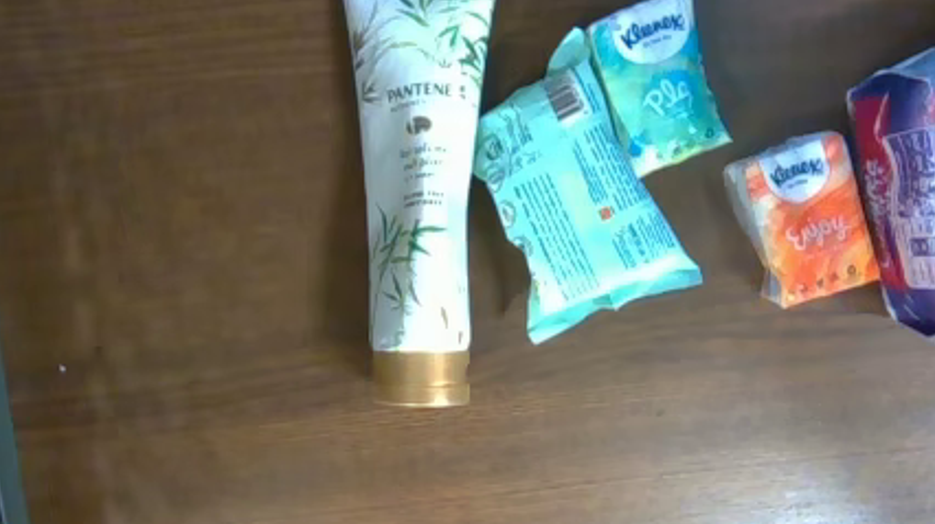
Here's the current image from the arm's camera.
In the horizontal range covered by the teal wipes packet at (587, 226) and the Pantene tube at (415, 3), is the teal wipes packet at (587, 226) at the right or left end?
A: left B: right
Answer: B: right
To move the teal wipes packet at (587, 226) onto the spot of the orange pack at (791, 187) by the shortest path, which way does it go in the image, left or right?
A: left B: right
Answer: B: right
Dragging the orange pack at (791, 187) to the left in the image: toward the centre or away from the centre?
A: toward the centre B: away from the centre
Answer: A: toward the centre
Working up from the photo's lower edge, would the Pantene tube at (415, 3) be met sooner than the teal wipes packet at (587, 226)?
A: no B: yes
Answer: A: no
